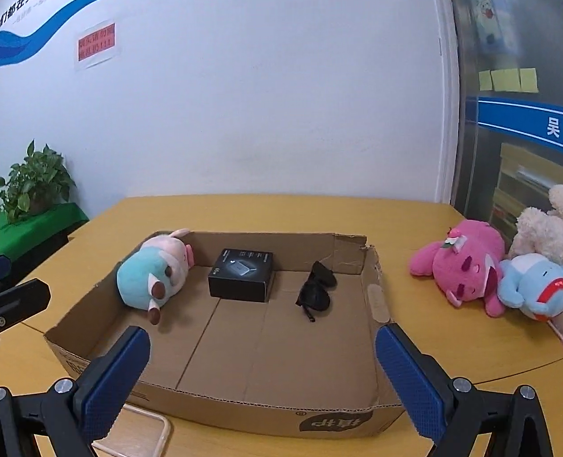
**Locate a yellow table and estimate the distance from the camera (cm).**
(261, 214), 81.6 centimeters

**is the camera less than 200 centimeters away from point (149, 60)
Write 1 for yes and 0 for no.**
1

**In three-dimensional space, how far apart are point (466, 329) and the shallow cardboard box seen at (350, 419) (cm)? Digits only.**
30.0

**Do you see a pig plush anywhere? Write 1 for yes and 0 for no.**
1

